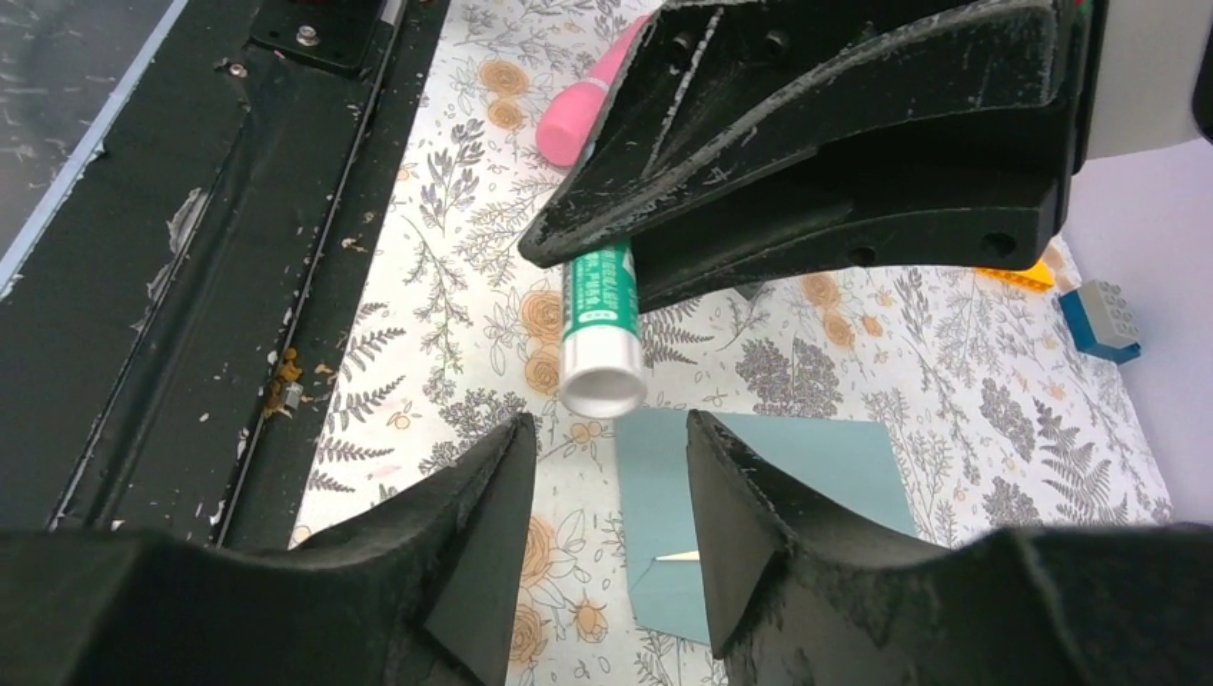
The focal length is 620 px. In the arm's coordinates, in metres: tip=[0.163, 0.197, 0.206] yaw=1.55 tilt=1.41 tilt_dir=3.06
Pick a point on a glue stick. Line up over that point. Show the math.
Glue stick: at (604, 389)
Where the gripper would land: (609, 425)
Gap right in the picture ~ -0.006 m
Gap up in the picture ~ 0.003 m
Picture right, in the arm's axes = (cos(yaw), sin(yaw)) = (cos(1.55), sin(1.55)) = (0.021, 1.000)
Picture up, in the arm's axes = (-sin(yaw), cos(yaw)) = (-1.000, 0.021)
Move = gap right * picture right + gap up * picture up = -0.006 * (0.021, 1.000) + 0.003 * (-1.000, 0.021) = (-0.003, -0.006) m
Target = tip + move = (0.163, 0.197) + (-0.003, -0.006) = (0.160, 0.191) m
Distance to move = sqrt((-0.003)**2 + (-0.006)**2) = 0.007 m
Lined up before moving (within 0.02 m)? 0.007 < 0.02, so yes
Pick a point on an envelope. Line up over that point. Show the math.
Envelope: at (831, 450)
Where the gripper would land: (609, 425)
Gap right in the picture ~ 0.242 m
Gap up in the picture ~ 0.097 m, after correcting for the viewing angle (in raw pixels, the point is below the landing spot)
Picture right, in the arm's axes = (cos(yaw), sin(yaw)) = (cos(1.55), sin(1.55)) = (0.021, 1.000)
Picture up, in the arm's axes = (-sin(yaw), cos(yaw)) = (-1.000, 0.021)
Move = gap right * picture right + gap up * picture up = 0.242 * (0.021, 1.000) + 0.097 * (-1.000, 0.021) = (-0.092, 0.244) m
Target = tip + move = (0.163, 0.197) + (-0.092, 0.244) = (0.071, 0.441) m
Distance to move = sqrt((-0.092)**2 + 0.244**2) = 0.261 m
Lined up before moving (within 0.02 m)? 0.261 >= 0.02, so no
